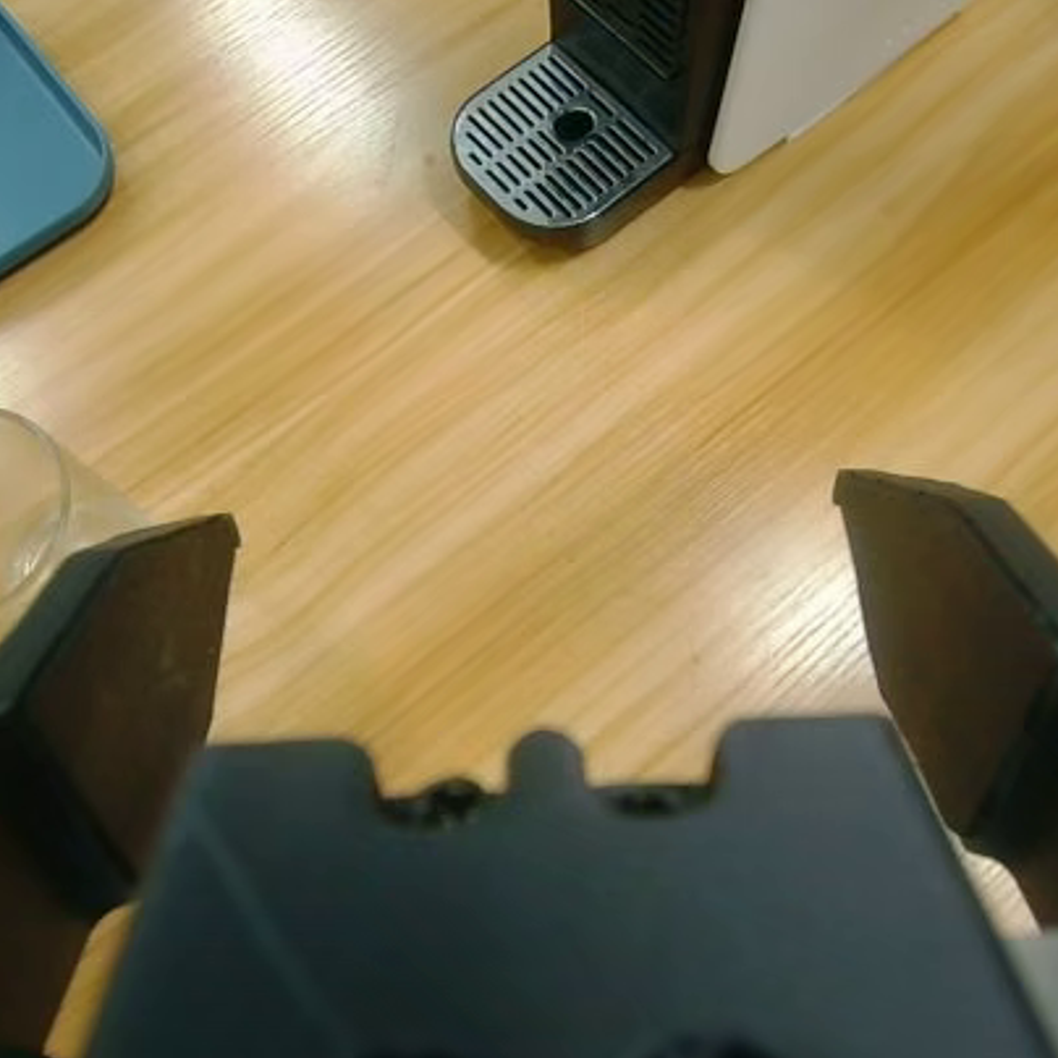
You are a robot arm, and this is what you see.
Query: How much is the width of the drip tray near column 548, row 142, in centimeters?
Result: Around 8.7cm, I'd say.
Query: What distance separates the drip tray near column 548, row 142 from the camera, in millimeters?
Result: Depth: 338mm.
